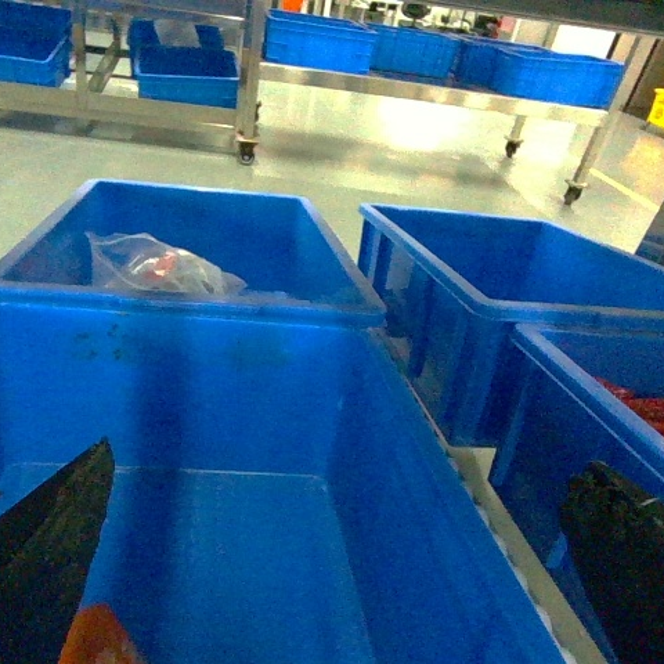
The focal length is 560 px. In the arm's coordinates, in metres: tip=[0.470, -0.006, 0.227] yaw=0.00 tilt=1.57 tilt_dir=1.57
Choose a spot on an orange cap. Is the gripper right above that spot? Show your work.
Orange cap: pixel (100, 641)
Spot straight below the gripper: below the image
Offset right in the image ≈ -0.084 m
Offset up in the image ≈ 0.125 m
Image right, in the arm's axes = (cos(yaw), sin(yaw)) = (cos(0.00), sin(0.00)) = (1.000, 0.000)
Image up, in the arm's axes = (-sin(yaw), cos(yaw)) = (0.000, 1.000)
Move = offset right * image right + offset up * image up = -0.084 * (1.000, 0.000) + 0.125 * (0.000, 1.000) = (-0.084, 0.125) m
Target = tip + move = (0.470, -0.006) + (-0.084, 0.125) = (0.386, 0.119) m
Distance to move = sqrt((-0.084)^2 + 0.125^2) = 0.151 m
Lined up (within 0.02 m)? 0.151 >= 0.02, so no
